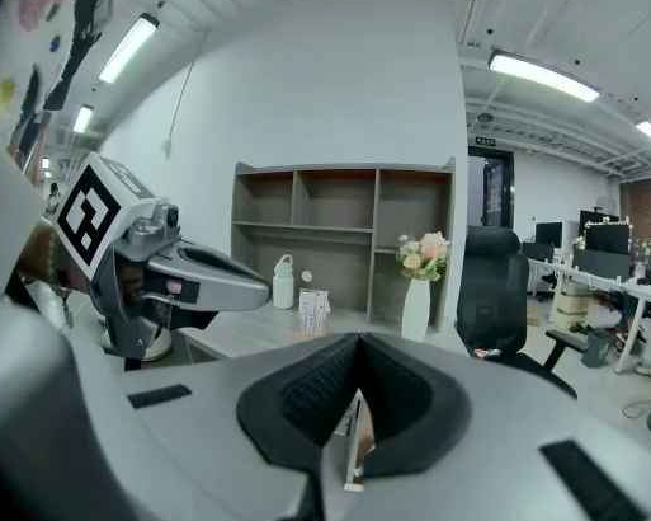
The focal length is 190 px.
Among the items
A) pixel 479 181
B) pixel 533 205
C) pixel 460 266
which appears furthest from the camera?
pixel 479 181

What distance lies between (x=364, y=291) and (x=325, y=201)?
0.412m

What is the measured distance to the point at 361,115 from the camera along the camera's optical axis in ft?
2.171

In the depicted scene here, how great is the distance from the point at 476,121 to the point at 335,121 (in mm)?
2507

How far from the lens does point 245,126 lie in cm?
86.3

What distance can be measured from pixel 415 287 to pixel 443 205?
34.6cm

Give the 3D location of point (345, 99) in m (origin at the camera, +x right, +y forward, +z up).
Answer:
(0.064, 0.670, 0.706)

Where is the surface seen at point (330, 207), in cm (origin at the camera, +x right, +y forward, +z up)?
(1.8, 77.1, 21.8)

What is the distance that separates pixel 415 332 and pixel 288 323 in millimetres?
421

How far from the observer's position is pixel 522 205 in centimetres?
226.0

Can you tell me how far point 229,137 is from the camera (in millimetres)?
909

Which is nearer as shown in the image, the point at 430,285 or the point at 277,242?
the point at 430,285

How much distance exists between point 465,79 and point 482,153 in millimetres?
1947

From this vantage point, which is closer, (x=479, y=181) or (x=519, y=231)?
(x=519, y=231)

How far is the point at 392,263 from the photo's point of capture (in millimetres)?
725

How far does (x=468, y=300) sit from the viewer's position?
819 millimetres

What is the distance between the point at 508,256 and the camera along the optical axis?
77.6 cm

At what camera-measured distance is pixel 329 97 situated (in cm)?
69.2

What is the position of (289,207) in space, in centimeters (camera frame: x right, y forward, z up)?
(-16.2, 83.2, 23.1)

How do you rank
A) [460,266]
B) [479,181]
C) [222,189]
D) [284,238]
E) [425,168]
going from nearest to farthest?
[425,168] → [460,266] → [284,238] → [222,189] → [479,181]

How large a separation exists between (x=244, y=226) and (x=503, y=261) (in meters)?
1.364

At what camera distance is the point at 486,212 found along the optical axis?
9.516 feet

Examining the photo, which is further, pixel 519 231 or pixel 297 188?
pixel 519 231
